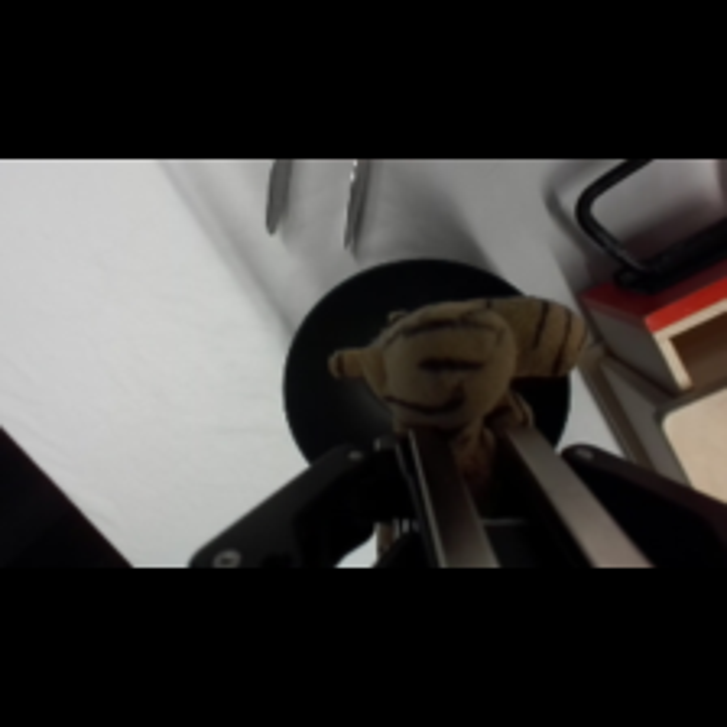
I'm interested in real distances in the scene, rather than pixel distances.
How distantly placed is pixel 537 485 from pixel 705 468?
0.17 m

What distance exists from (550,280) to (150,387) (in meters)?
0.32

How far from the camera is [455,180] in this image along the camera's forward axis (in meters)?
0.25

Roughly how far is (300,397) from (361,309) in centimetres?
7.0

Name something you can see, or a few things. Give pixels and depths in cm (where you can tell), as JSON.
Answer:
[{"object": "black bowl", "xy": [329, 319], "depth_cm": 24.1}, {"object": "tiger", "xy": [455, 365]}]

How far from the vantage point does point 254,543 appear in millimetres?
81

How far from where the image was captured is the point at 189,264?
28.8 centimetres

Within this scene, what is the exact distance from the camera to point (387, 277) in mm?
227

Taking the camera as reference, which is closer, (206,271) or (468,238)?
(468,238)

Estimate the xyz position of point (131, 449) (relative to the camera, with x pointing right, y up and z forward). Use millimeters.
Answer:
(-208, -73, 350)

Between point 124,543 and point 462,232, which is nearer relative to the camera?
point 462,232

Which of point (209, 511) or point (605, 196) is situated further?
point (209, 511)

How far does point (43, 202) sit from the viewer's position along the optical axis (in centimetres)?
28.5

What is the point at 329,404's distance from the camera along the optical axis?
0.28 m

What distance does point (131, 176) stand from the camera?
27.2cm

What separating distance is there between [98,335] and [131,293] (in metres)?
0.05

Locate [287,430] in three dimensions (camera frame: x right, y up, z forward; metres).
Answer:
(-0.065, -0.051, 0.327)

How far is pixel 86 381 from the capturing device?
0.33 meters
